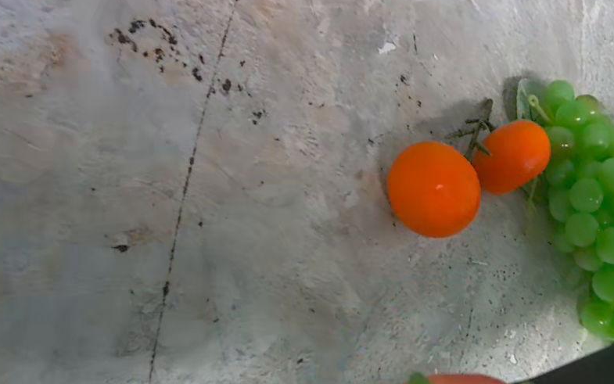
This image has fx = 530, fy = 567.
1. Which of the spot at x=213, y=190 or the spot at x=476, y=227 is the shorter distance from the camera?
spot at x=213, y=190
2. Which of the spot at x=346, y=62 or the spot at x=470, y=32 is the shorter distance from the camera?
spot at x=346, y=62
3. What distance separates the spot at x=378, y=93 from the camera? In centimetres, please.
26.3
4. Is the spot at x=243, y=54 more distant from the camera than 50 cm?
No.
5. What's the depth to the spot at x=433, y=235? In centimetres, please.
23.5
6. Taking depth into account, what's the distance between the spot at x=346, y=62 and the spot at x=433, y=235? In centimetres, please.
8.8
